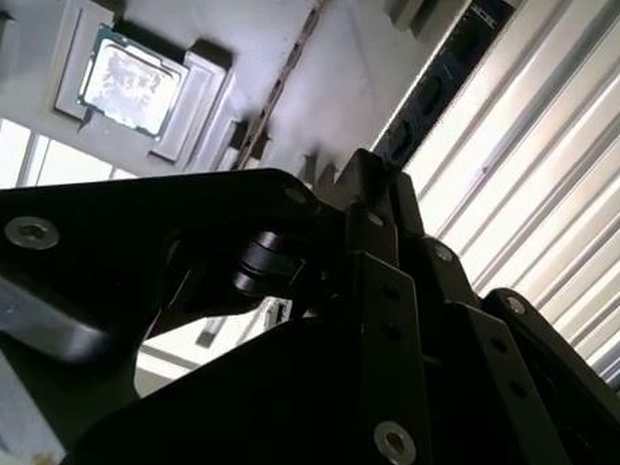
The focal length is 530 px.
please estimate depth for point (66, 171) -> 272 mm
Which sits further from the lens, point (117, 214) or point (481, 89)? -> point (481, 89)
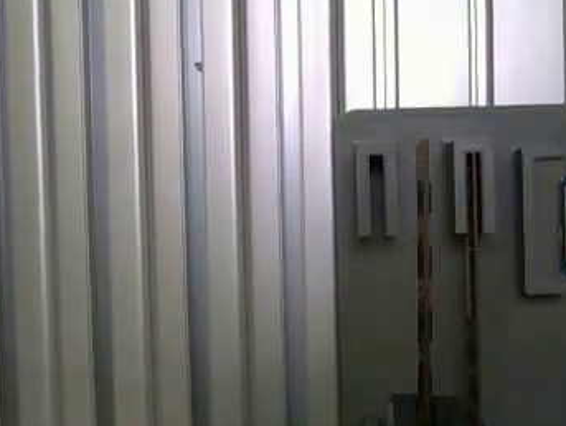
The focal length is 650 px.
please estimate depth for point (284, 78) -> 270 mm
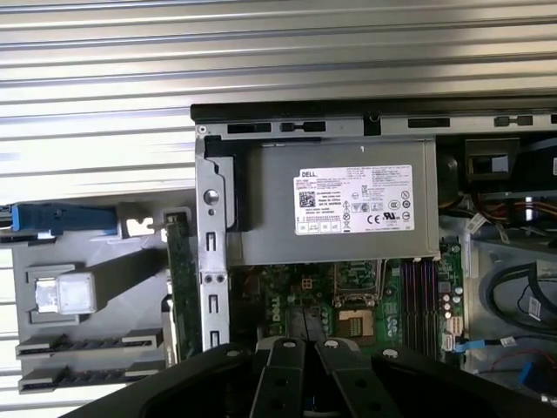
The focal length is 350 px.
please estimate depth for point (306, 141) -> 218 mm
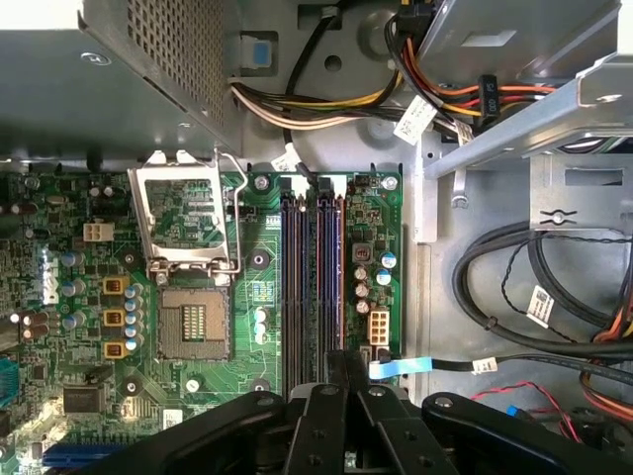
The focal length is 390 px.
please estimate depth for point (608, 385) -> 224 mm
